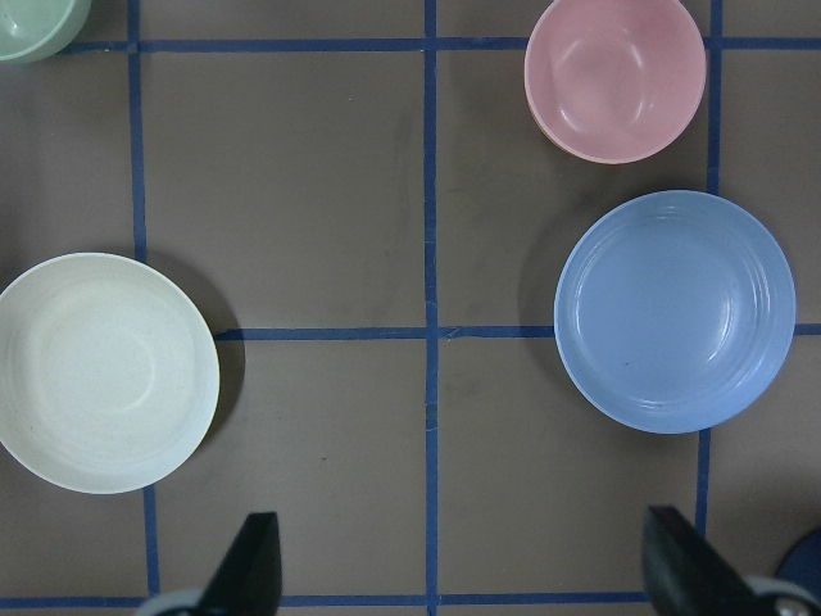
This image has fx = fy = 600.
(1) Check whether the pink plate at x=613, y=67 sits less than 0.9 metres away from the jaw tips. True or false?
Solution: True.
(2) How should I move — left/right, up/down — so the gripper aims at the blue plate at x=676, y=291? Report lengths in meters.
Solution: Right 0.211 metres, then up 0.033 metres.
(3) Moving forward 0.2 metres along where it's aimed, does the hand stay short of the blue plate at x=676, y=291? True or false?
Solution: True.
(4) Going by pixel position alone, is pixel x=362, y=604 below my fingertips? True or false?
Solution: True.
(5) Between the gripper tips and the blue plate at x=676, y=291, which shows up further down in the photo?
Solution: The gripper tips.
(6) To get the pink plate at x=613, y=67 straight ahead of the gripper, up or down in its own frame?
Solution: Up.
